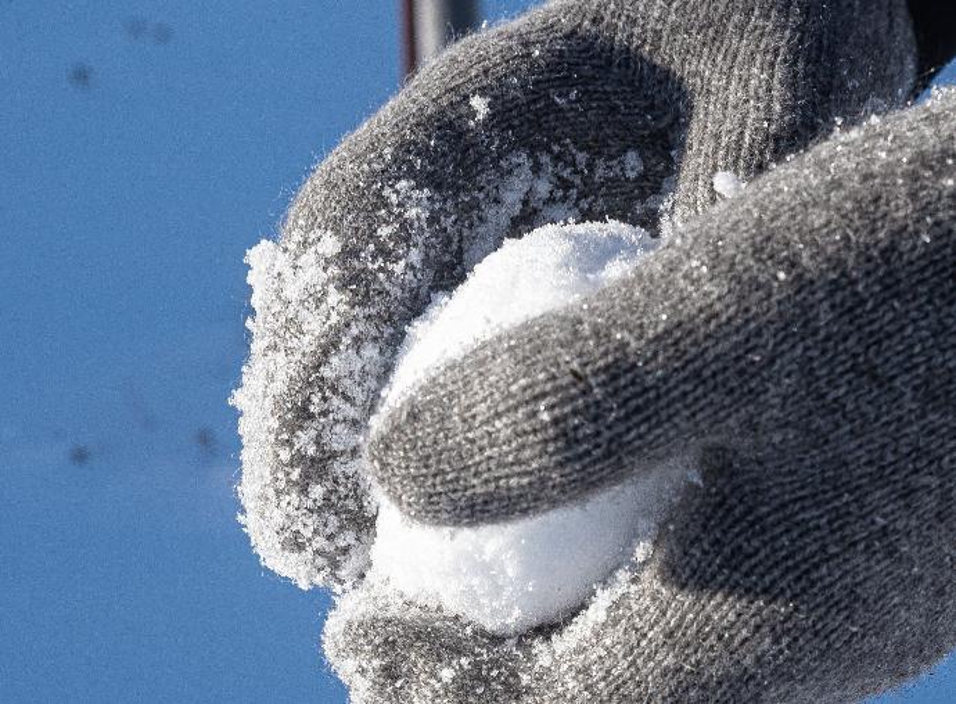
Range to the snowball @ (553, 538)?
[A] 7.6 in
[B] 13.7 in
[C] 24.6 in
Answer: B
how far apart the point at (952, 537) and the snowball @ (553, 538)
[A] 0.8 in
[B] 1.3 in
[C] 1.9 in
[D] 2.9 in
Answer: D
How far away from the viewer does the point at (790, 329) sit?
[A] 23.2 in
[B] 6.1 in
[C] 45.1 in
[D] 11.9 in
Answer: D
